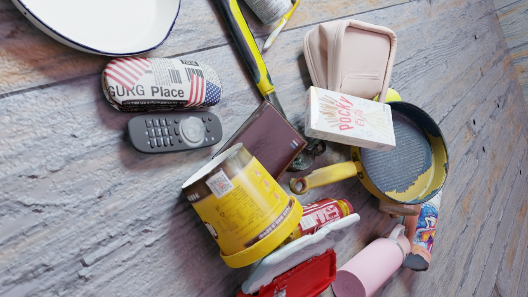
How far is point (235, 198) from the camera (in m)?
0.413
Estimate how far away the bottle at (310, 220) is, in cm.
60.1
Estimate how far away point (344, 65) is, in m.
0.684
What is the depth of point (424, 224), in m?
0.808
